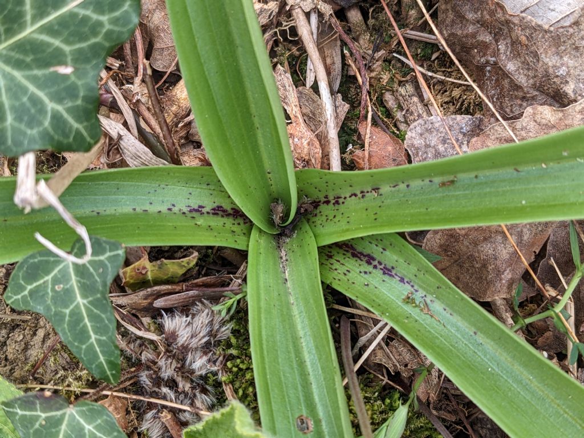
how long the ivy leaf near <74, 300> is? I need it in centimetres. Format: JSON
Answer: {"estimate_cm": 4.1}
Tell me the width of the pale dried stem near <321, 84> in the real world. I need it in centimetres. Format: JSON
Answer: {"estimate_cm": 0.4}
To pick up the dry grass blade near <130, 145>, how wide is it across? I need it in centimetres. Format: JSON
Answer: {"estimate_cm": 0.7}
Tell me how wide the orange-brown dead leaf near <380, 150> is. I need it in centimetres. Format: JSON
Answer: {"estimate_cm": 1.9}
